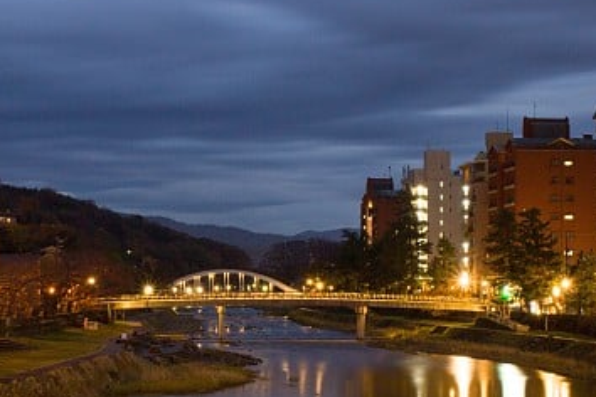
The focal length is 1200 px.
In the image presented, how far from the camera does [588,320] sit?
234ft

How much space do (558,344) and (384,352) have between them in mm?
13262

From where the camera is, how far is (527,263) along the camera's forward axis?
3177 inches

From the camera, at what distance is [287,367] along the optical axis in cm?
6558

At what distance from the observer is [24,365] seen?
4663 cm

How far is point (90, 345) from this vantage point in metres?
62.1

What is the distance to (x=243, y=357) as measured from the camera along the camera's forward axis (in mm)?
70269

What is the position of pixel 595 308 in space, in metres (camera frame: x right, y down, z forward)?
(17.75, 6.66, 73.17)

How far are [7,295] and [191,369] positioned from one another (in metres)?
14.6

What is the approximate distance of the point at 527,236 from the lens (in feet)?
267

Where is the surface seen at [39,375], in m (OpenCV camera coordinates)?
(-9.30, 6.38, 42.31)

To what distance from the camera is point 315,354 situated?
77109 mm

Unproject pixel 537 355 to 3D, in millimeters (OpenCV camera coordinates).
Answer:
(13762, 9091, 69771)

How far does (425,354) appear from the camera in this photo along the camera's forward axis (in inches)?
3100
